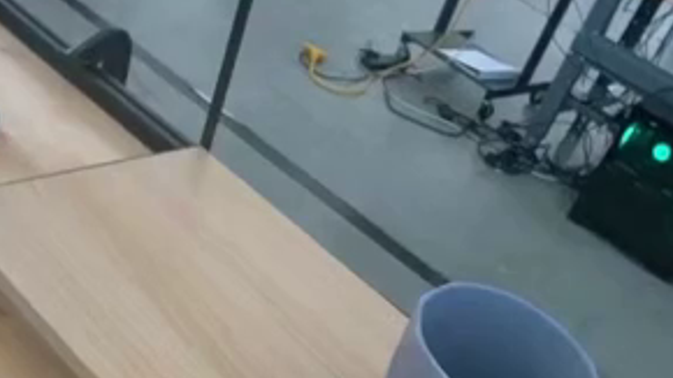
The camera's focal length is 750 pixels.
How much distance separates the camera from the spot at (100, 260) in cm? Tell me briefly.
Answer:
The spot at (100, 260) sits about 42.9 cm away.
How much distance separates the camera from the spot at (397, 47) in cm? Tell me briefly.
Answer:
The spot at (397, 47) sits about 373.9 cm away.
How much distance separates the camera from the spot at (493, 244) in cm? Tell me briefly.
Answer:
The spot at (493, 244) sits about 247.4 cm away.
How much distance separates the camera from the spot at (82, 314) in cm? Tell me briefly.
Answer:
The spot at (82, 314) sits about 38.9 cm away.
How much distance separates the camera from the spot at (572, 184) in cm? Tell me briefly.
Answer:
The spot at (572, 184) sits about 305.0 cm away.
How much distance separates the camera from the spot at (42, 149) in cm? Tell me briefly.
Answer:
The spot at (42, 149) sits about 58.2 cm away.
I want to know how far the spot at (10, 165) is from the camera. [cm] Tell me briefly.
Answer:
The depth is 55.2 cm.
